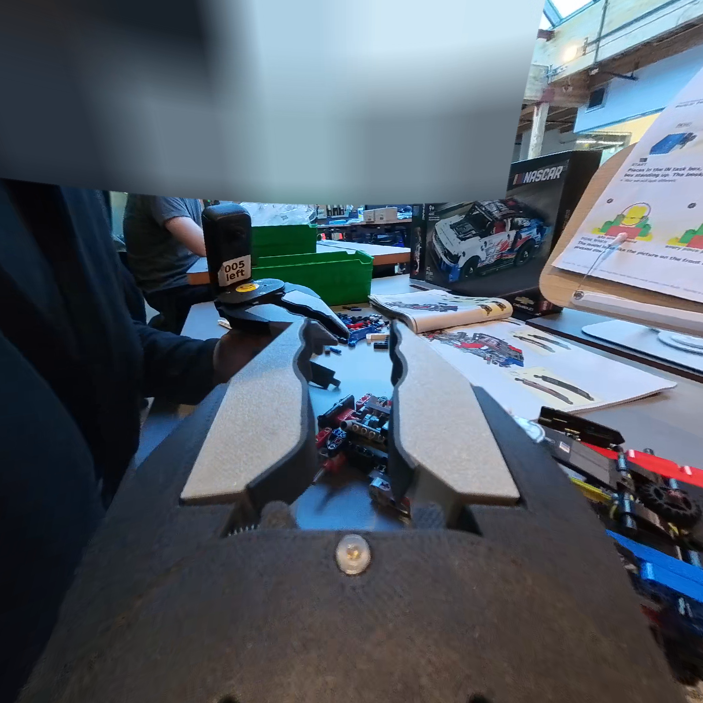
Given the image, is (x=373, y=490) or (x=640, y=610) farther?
(x=373, y=490)

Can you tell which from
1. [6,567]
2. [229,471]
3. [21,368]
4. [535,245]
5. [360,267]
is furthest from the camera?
[360,267]

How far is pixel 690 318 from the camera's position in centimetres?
30.5

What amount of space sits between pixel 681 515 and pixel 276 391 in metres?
0.193

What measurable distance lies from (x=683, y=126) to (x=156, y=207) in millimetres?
1480

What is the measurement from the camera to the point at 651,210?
0.370 meters

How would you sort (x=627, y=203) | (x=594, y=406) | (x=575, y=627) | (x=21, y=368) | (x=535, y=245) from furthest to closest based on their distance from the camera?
(x=535, y=245) > (x=627, y=203) > (x=594, y=406) > (x=21, y=368) > (x=575, y=627)

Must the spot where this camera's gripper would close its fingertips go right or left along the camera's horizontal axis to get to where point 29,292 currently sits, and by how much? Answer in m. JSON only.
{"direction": "left", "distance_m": 0.182}

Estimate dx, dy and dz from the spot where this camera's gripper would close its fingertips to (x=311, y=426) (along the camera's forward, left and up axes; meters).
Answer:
(-0.069, 0.011, -0.035)

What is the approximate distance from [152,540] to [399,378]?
0.257 feet

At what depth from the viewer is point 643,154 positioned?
391mm

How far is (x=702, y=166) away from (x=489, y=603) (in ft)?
1.796

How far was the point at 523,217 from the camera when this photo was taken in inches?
21.30

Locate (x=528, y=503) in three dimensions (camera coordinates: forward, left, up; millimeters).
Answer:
(62, -37, -32)

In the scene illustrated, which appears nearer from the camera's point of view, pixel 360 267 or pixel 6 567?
pixel 6 567

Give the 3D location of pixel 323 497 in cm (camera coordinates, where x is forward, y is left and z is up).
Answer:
(22.1, 2.1, -11.0)

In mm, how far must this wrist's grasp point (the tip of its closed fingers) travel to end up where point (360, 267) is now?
539

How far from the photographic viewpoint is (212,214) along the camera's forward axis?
272 mm

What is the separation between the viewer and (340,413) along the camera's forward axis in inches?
10.56

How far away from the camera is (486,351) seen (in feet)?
1.383

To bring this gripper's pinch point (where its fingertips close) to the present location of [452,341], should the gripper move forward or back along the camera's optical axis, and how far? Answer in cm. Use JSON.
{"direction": "forward", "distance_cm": 30.0}

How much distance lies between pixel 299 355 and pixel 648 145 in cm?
56.9

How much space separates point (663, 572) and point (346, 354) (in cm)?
36.7

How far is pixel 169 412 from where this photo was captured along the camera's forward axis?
0.338 m

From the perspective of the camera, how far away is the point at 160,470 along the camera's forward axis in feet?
0.220

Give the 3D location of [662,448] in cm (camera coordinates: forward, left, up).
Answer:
(24.4, -25.8, -8.1)

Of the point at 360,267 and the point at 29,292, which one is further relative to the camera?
the point at 360,267
